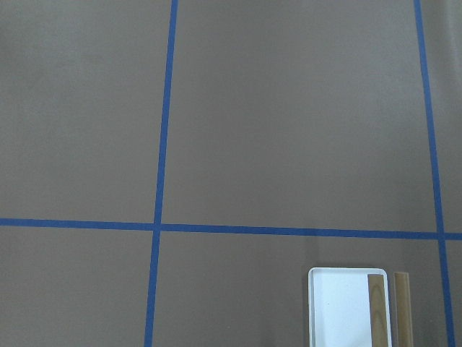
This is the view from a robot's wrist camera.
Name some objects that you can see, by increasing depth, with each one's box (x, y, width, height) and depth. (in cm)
1. brown wooden strip: [368, 274, 20, 73]; 32.5 cm
2. brown wooden strip: [394, 273, 20, 74]; 34.7 cm
3. white tray: [308, 267, 84, 80]; 44.8 cm

